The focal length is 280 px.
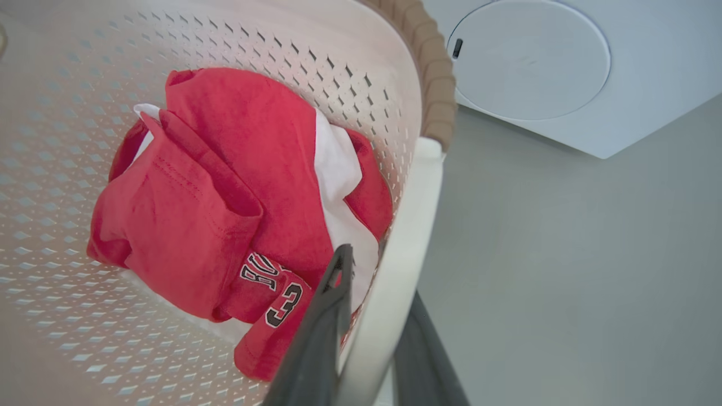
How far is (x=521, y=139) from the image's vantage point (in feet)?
0.80

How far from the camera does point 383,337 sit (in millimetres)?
62

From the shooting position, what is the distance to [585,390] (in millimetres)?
205

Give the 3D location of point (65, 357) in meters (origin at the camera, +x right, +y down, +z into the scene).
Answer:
(-0.173, 0.089, 0.152)

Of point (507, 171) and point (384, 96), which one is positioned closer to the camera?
point (384, 96)

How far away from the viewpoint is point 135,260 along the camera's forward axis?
0.620 feet

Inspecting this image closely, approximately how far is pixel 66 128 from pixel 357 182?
0.22 m

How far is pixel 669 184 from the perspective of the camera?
0.21 m

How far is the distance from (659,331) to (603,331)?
4.0 centimetres

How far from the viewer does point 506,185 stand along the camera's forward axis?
0.24 metres

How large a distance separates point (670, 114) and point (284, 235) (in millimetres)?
293

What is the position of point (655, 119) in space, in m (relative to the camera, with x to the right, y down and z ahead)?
(0.227, -0.066, 0.205)

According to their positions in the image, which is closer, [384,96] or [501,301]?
[384,96]

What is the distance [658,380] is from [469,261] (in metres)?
0.16

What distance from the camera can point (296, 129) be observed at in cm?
18.3

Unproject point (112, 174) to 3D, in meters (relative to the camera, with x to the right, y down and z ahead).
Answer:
(-0.207, -0.025, 0.225)

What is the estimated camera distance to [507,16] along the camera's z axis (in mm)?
174

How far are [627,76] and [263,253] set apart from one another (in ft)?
0.89

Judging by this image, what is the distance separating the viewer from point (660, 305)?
0.20 m

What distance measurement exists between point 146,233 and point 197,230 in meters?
0.04

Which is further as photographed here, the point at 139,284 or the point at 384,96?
the point at 139,284
